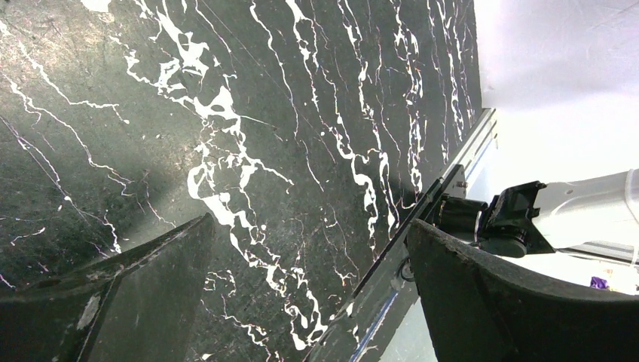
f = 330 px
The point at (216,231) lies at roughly 22 cm from the camera.
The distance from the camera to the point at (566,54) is 51 cm.
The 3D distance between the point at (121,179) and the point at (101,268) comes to 10 cm.
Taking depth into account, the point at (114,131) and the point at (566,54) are 63 cm apart.
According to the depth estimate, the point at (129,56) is 17 cm from the camera.
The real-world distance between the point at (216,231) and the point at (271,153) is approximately 7 cm.
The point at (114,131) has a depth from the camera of 17 cm.
